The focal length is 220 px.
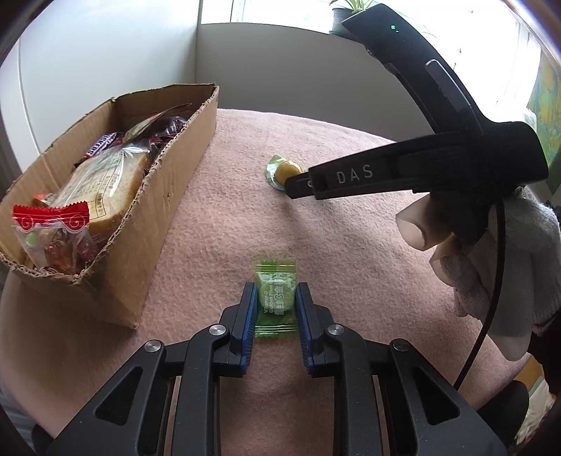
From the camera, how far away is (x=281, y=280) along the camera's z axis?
0.118 metres

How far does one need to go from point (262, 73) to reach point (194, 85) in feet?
1.630

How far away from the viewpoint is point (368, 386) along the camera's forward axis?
1.86 inches

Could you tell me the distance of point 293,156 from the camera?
229 mm

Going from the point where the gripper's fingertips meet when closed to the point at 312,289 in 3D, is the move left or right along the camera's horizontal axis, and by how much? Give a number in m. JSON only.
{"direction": "right", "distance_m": 0.023}

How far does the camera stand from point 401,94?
22.41 inches

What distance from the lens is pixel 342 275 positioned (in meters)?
0.140

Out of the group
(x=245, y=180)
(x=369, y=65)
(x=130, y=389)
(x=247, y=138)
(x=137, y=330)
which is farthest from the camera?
(x=369, y=65)

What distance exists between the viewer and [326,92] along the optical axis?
1.981 ft

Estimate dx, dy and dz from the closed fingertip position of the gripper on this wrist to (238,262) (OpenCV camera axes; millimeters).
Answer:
(-24, -16, 5)

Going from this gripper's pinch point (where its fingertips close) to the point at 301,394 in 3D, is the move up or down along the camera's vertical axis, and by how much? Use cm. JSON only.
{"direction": "down", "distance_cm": 4.9}

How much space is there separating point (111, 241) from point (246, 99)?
73.2 cm

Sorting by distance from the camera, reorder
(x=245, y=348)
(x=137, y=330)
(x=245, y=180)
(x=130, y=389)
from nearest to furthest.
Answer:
(x=130, y=389)
(x=245, y=348)
(x=137, y=330)
(x=245, y=180)

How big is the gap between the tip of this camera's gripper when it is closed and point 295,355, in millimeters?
43

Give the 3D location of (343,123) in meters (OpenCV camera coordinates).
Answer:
(0.244, -0.400, 0.690)

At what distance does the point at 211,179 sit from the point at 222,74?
616 millimetres

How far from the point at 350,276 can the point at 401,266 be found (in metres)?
0.051

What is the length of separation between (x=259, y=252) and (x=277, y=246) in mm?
14

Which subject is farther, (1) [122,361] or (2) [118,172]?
(2) [118,172]

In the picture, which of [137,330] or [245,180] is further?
[245,180]

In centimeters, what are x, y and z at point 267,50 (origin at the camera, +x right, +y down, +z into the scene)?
(-2.7, -57.3, 50.0)

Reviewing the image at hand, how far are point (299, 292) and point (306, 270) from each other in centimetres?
3.2

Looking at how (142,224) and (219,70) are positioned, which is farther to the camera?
(219,70)

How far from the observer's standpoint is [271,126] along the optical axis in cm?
27.0

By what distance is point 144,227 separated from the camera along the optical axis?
0.094 metres

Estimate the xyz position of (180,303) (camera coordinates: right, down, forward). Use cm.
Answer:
(-5.6, 4.1, 11.3)

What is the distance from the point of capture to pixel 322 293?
130 mm
